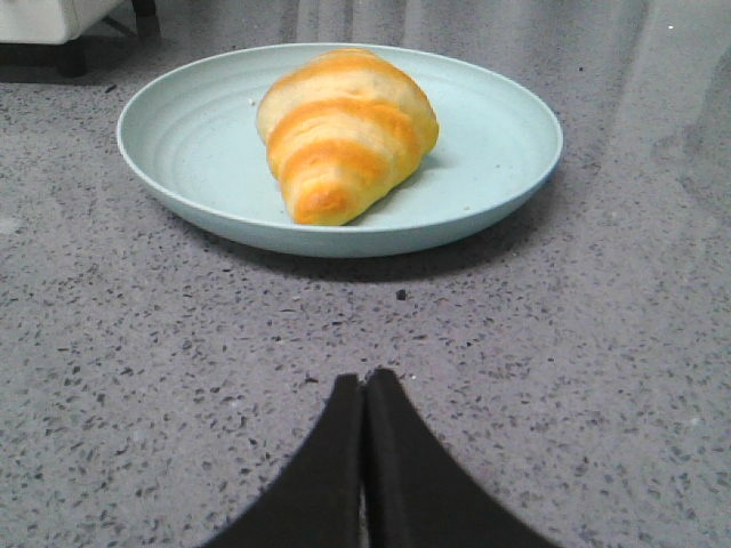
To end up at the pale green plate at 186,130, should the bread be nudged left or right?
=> left
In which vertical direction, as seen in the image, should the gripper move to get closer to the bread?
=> up
